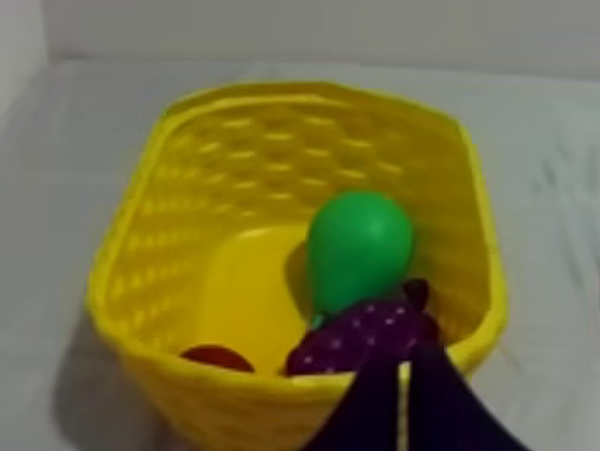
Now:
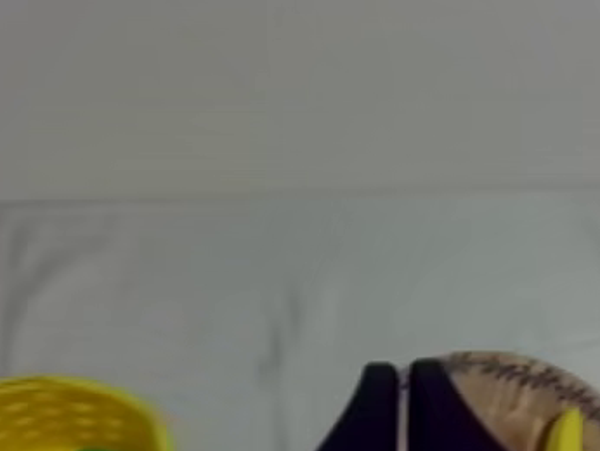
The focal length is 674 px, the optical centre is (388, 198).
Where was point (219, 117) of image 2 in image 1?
out of view
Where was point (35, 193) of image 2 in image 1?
[279, 40]
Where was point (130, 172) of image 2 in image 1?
[383, 18]
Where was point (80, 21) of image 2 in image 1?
out of view
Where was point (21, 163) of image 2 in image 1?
out of view
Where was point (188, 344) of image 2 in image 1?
hidden
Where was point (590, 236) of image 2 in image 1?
out of view
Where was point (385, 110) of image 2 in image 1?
out of view
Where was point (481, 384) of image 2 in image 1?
out of view
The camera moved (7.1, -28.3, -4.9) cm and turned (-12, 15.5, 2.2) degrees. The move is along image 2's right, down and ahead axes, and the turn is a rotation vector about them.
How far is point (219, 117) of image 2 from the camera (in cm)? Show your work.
Match in image 1: out of view, so can't triangulate
Depth ≈ 60.2 cm
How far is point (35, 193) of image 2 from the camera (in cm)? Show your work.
Match in image 1: (279, 40)
Lens distortion: too large to triangulate
Depth ≈ 62.3 cm
